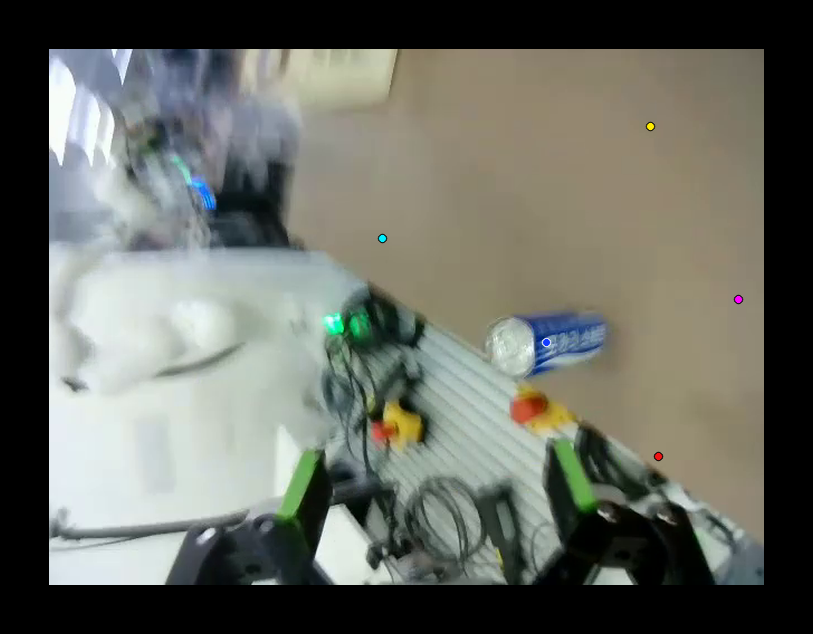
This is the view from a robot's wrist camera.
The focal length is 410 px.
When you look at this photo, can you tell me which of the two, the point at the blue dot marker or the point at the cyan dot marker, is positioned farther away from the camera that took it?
the point at the cyan dot marker
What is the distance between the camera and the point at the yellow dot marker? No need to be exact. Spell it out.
eleven inches
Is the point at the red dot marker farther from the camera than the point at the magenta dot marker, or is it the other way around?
the point at the red dot marker
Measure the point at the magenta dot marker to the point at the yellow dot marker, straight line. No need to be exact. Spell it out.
seven inches
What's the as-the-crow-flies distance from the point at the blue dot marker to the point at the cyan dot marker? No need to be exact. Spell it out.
seventeen inches
